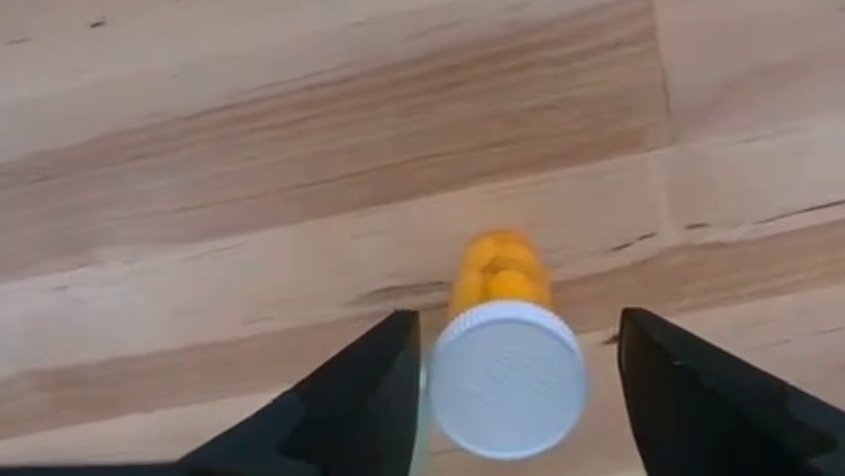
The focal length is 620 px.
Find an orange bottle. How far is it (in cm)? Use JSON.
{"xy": [504, 359], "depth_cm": 9.7}
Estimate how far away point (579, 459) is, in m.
0.176
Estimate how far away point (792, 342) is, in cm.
16.7
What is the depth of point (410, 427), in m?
0.092
